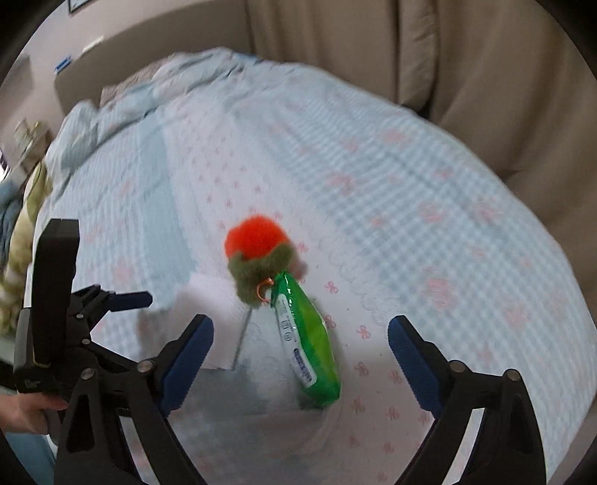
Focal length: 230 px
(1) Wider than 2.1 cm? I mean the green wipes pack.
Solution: Yes.
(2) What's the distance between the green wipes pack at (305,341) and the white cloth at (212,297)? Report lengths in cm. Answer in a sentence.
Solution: The green wipes pack at (305,341) and the white cloth at (212,297) are 13.4 cm apart.
